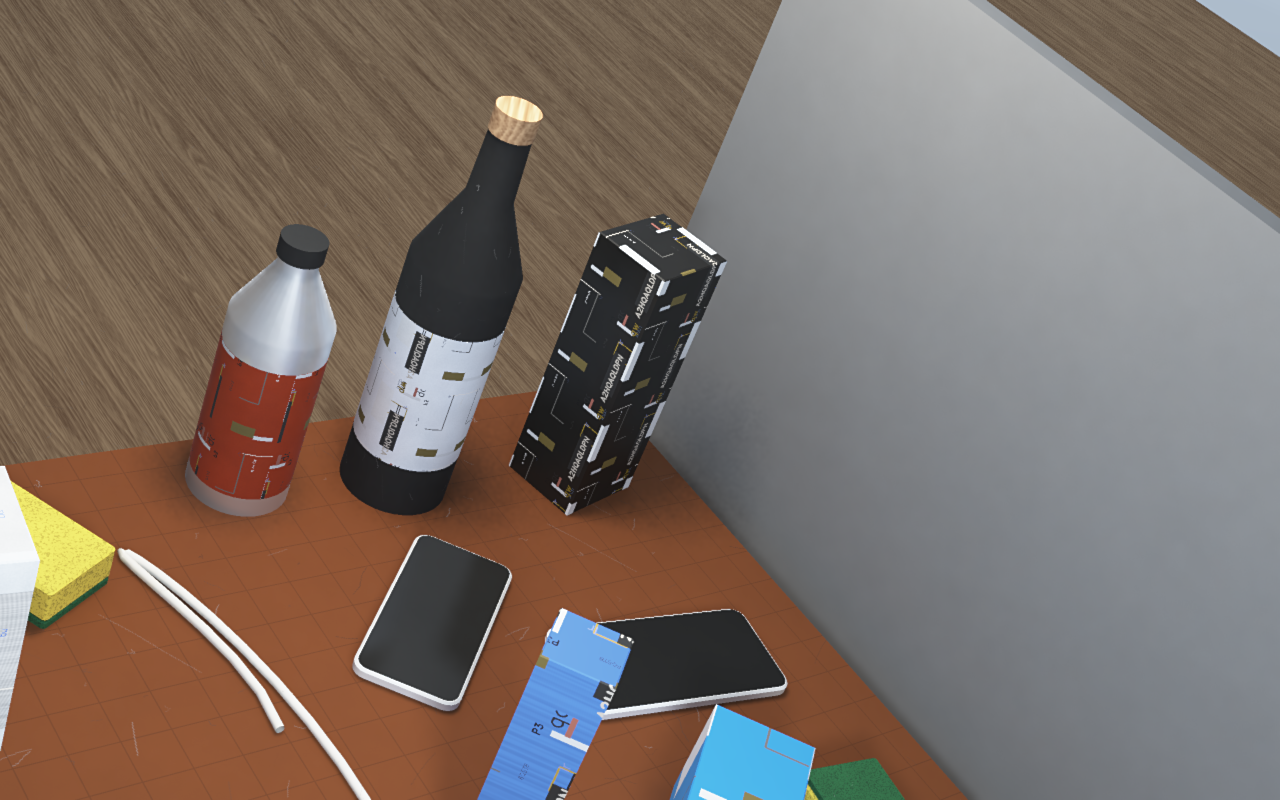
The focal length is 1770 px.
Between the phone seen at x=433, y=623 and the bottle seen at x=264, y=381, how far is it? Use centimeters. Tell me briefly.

18.7 centimeters or so.

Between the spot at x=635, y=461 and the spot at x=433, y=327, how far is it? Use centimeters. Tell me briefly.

24.1 centimeters or so.

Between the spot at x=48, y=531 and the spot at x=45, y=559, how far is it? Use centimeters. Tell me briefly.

2.4 centimeters or so.

